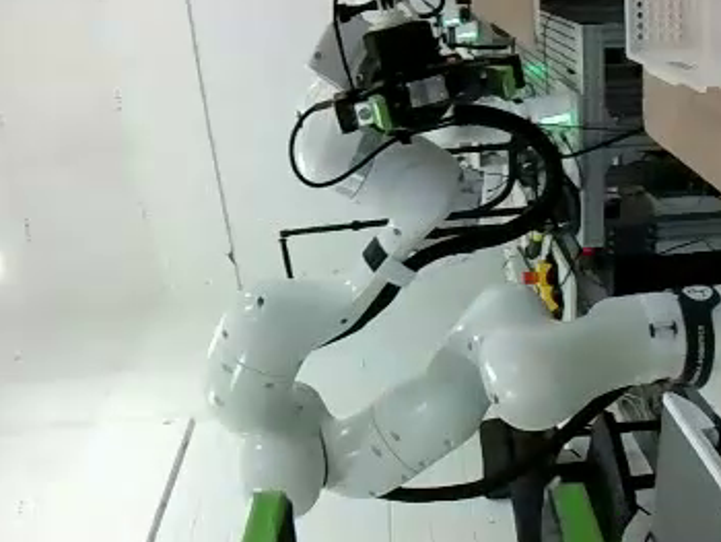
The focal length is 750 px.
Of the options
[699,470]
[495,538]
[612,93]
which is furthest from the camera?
[495,538]

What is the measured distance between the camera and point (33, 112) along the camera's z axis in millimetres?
3732

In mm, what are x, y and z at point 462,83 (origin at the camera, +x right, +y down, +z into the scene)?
(84, -157, 605)

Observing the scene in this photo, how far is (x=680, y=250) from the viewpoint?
2265 millimetres

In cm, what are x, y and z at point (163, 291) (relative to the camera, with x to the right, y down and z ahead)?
(-115.0, 11.1, 426.0)

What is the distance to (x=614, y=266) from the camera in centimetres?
229.8

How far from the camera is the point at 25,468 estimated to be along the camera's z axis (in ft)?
10.13

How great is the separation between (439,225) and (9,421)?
3264 mm

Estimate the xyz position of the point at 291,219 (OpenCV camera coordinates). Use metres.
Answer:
(-0.382, -0.287, 4.111)

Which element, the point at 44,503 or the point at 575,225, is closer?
the point at 575,225

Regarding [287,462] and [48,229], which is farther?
[48,229]

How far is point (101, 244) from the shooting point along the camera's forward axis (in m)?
4.10

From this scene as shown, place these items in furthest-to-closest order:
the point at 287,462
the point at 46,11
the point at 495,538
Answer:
the point at 46,11, the point at 495,538, the point at 287,462

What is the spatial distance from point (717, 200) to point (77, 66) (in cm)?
312.9

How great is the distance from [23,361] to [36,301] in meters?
0.48

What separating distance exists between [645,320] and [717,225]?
4.764ft

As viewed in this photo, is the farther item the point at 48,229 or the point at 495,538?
the point at 48,229

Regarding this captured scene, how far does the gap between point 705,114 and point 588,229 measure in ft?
3.94

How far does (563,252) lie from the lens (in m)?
2.04

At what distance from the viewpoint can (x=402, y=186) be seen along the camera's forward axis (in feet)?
2.54

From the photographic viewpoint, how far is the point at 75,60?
363.9cm

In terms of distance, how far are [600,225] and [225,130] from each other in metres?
2.46

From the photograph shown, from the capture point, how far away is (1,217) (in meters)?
3.98
